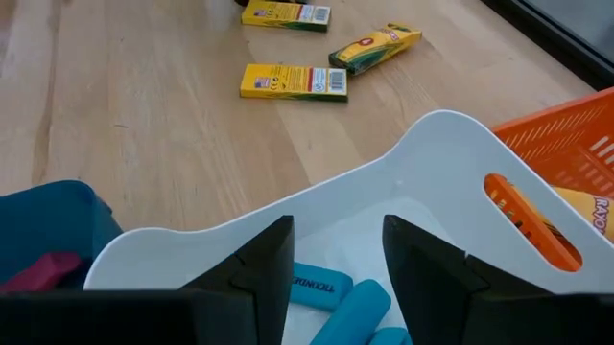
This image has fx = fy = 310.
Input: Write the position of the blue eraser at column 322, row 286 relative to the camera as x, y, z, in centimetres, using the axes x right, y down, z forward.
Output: [0.8, 6.4, 17.9]
